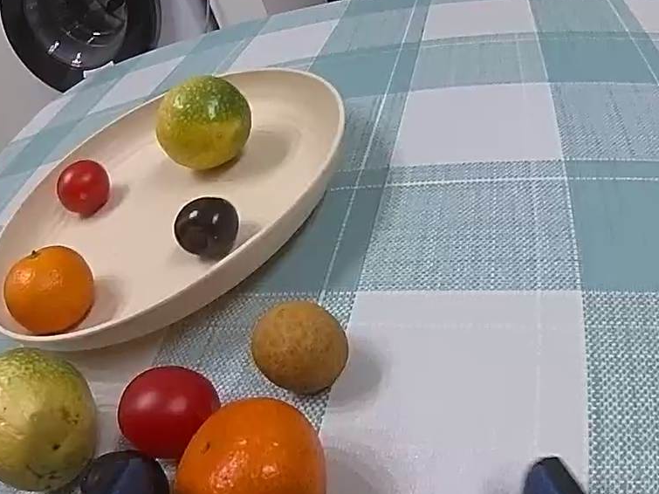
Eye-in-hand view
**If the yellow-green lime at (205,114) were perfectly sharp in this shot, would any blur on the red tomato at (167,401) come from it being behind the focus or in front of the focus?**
in front of the focus

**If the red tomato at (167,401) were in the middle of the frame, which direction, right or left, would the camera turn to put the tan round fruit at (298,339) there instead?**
right

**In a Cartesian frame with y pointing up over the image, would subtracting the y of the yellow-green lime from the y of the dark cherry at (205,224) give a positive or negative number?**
negative

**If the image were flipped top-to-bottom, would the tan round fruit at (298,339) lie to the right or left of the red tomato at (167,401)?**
right

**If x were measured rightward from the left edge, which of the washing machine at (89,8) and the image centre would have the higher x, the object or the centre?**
the centre

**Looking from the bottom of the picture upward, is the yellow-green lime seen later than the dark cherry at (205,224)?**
yes

